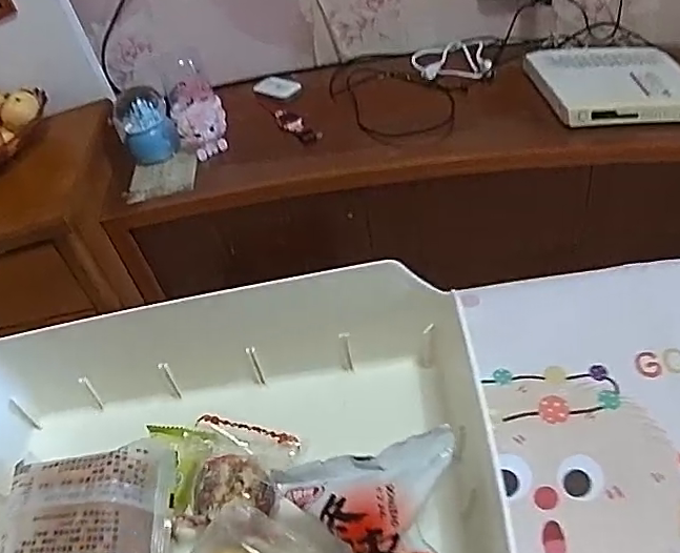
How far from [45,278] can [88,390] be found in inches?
27.61

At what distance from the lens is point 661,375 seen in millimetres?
384

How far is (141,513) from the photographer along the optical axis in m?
0.317

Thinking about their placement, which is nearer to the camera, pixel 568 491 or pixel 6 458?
pixel 568 491

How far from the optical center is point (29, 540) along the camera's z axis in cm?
29.9

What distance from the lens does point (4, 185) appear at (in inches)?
41.29

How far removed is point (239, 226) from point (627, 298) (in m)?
0.831

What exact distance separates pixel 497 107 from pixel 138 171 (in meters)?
0.686

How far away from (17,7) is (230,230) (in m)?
0.618

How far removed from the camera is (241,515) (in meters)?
0.317

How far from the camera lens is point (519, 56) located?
4.160ft

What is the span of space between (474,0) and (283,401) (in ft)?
3.711

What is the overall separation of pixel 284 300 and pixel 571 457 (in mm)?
194

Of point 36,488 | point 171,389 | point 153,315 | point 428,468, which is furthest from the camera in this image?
point 171,389

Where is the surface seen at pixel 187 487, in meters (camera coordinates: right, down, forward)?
(-0.088, 0.122, 0.350)

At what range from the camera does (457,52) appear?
130.1 centimetres

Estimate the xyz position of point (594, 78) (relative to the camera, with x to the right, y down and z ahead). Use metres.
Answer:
(0.490, -0.395, 1.128)

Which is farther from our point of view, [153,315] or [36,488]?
[153,315]

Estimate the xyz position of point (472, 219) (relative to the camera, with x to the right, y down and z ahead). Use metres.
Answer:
(0.244, -0.111, 1.169)

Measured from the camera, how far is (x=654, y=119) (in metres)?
1.069

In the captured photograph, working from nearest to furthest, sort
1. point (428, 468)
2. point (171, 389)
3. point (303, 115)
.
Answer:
1. point (428, 468)
2. point (171, 389)
3. point (303, 115)

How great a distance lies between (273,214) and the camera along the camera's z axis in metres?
1.143
